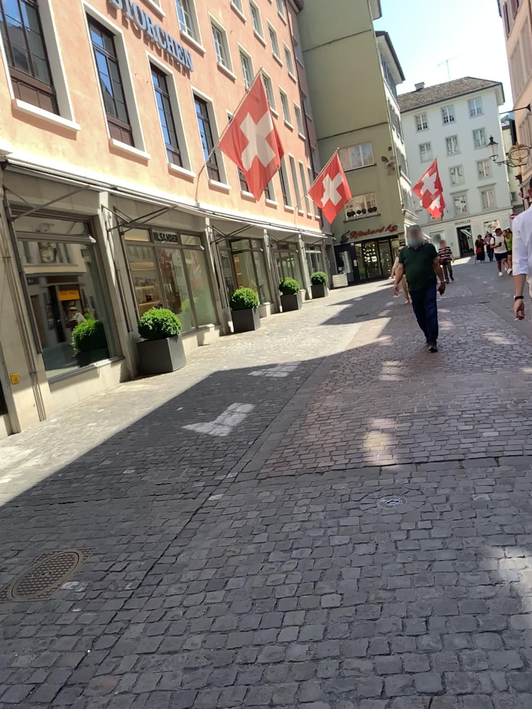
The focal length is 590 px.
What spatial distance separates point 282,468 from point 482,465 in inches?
53.0

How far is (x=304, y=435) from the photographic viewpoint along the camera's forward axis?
16.0 ft

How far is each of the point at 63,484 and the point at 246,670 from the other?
2931 millimetres

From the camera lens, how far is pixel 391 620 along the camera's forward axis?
2188 millimetres

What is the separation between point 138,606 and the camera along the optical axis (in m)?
2.67

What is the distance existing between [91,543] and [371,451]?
1.94 m

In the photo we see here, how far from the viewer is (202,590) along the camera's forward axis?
2.70 meters

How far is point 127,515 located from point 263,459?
1.11m

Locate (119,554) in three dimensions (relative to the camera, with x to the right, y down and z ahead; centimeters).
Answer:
(-81, 110, 325)

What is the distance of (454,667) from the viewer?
189 centimetres

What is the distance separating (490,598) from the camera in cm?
222

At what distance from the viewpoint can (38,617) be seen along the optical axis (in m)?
2.74

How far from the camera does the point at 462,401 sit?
16.0ft

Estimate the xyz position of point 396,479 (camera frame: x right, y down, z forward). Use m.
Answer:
(0.78, 0.76, 3.57)

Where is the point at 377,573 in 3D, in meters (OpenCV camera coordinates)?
(0.47, 0.94, 2.53)

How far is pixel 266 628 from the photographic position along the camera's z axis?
2.30 m
